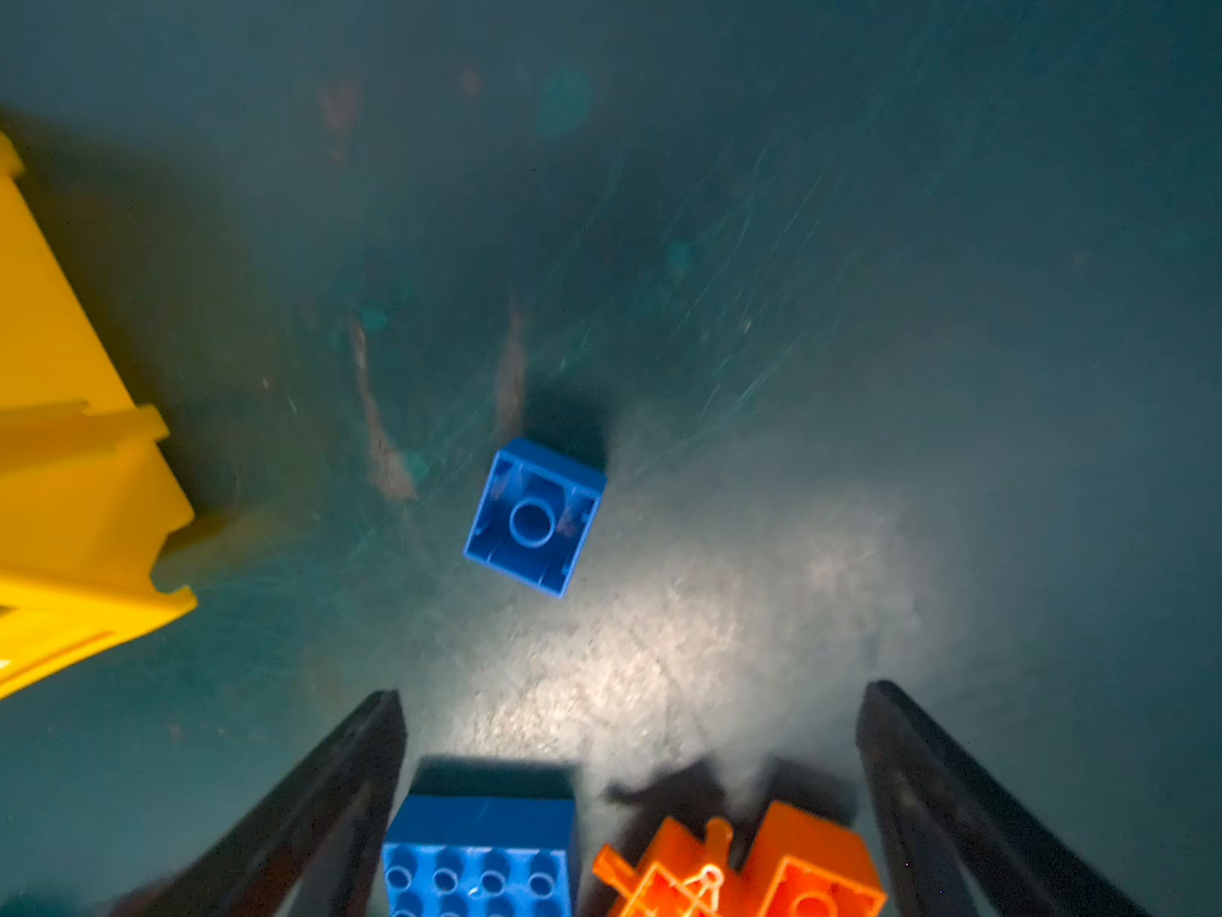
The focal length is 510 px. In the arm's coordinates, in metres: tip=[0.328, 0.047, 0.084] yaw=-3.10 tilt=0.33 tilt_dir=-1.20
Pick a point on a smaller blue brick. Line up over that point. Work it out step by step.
Smaller blue brick: pixel (541, 494)
Where the gripper would land: (631, 551)
Offset right in the image ≈ -0.026 m
Offset up in the image ≈ 0.022 m
Image right, in the arm's axes = (cos(yaw), sin(yaw)) = (cos(-3.10), sin(-3.10)) = (-0.999, -0.042)
Image up, in the arm's axes = (-sin(yaw), cos(yaw)) = (0.042, -0.999)
Move = offset right × image right + offset up × image up = -0.026 × (-0.999, -0.042) + 0.022 × (0.042, -0.999) = (0.027, -0.021) m
New position = tip + move = (0.328, 0.047) + (0.027, -0.021) = (0.355, 0.026) m
Distance to move = √(0.027² + (-0.021)²) = 0.034 m
Lined up already (within 0.02 m)? 0.034 ≥ 0.02, so no
